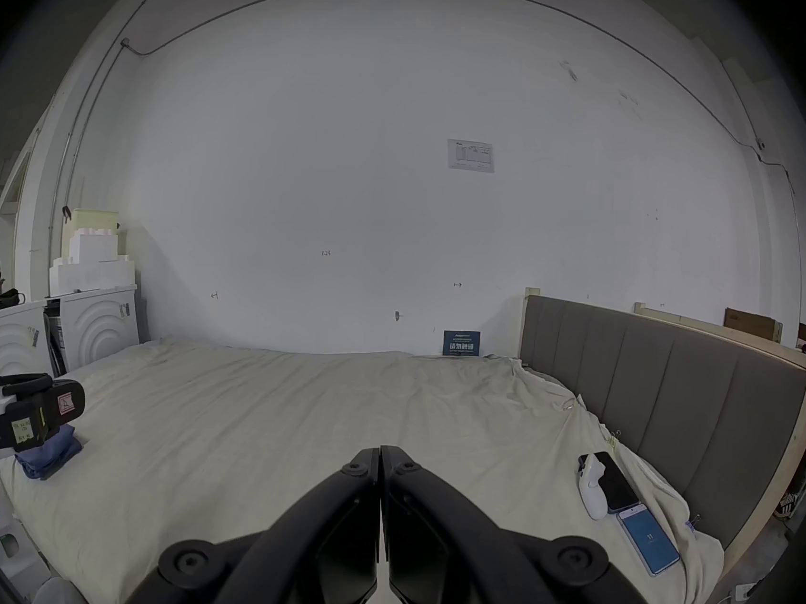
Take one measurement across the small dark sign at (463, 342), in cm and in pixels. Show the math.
Actual span ~ 17.6 cm
Edges: (443, 342), (479, 343)
Apparent span = sqrt((479 - 443)**2 + (343 - 342)**2) = 36 px
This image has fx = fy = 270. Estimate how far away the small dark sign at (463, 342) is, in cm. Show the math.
Distance = focal length * actual span / apparent span = 270 * 17.6 / 36 = 132.0 cm
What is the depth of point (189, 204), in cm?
116.5
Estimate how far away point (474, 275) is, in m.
1.187
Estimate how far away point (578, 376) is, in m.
0.662
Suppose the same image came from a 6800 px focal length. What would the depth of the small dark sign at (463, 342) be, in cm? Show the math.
Distance = focal length * actual span / apparent span = 6800 * 17.6 / 36 = 3324.4 cm
